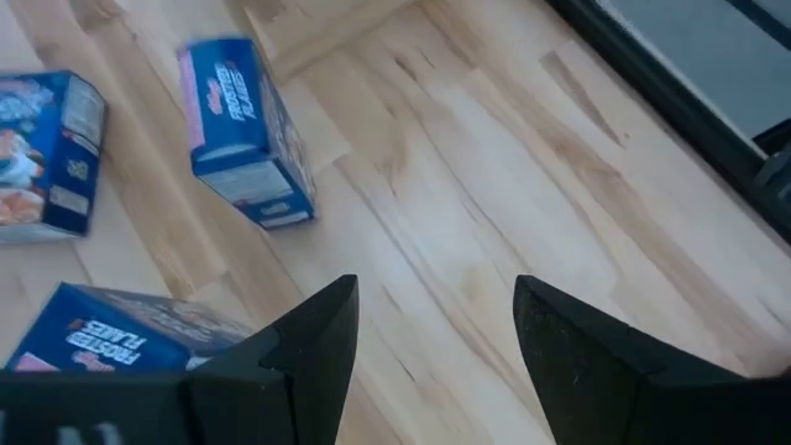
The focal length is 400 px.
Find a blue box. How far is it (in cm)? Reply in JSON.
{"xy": [103, 329], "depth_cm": 16.8}
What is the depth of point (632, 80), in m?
0.337
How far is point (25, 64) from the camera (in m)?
0.346
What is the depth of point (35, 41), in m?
0.352
